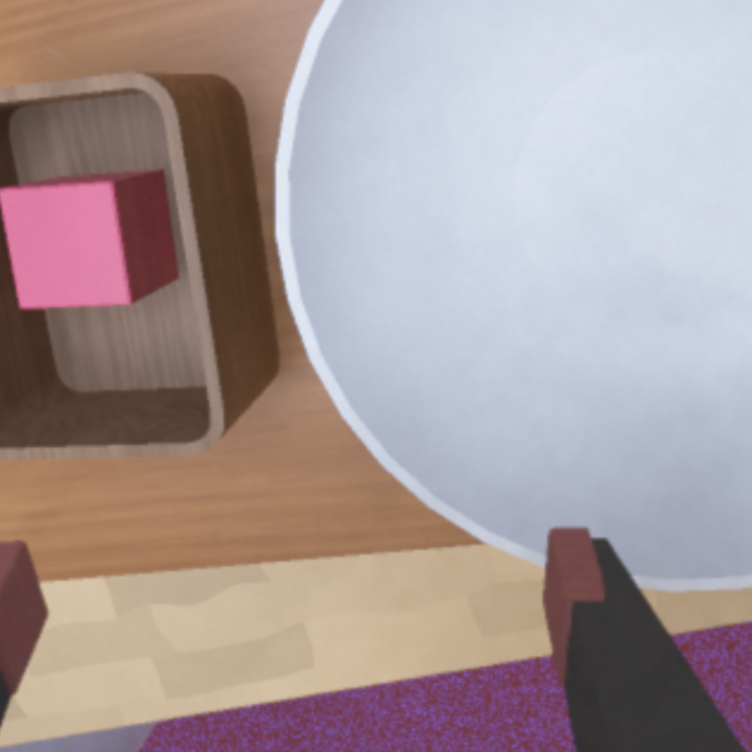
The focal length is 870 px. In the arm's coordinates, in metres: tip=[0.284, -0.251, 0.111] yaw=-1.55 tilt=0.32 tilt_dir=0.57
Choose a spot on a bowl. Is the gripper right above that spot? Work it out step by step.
Bowl: pixel (691, 170)
Going straight down, the gripper lands at: (401, 361)
Offset right in the picture ≈ 0.073 m
Offset up in the picture ≈ 0.046 m
Picture right, in the arm's axes = (cos(yaw), sin(yaw)) = (cos(-1.55), sin(-1.55)) = (0.021, -1.000)
Picture up, in the arm's axes = (-sin(yaw), cos(yaw)) = (1.000, 0.021)
Move = offset right * picture right + offset up * picture up = 0.073 * (0.021, -1.000) + 0.046 * (1.000, 0.021) = (0.048, -0.072) m
Target = tip + move = (0.284, -0.251) + (0.048, -0.072) = (0.332, -0.323) m
Distance to move = sqrt(0.048^2 + (-0.072)^2) = 0.087 m
Lined up (within 0.02 m)? 0.087 >= 0.02, so no
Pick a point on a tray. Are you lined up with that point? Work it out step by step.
Tray: pixel (101, 351)
Going straight down, the gripper lands at: (401, 361)
Offset right in the picture ≈ -0.097 m
Offset up in the picture ≈ -0.007 m
Picture right, in the arm's axes = (cos(yaw), sin(yaw)) = (cos(-1.55), sin(-1.55)) = (0.021, -1.000)
Picture up, in the arm's axes = (-sin(yaw), cos(yaw)) = (1.000, 0.021)
Move = offset right * picture right + offset up * picture up = -0.097 * (0.021, -1.000) + (-0.007) * (1.000, 0.021) = (-0.009, 0.097) m
Target = tip + move = (0.284, -0.251) + (-0.009, 0.097) = (0.275, -0.154) m
Distance to move = sqrt((-0.009)^2 + 0.097^2) = 0.097 m
Lined up (within 0.02 m)? 0.097 >= 0.02, so no
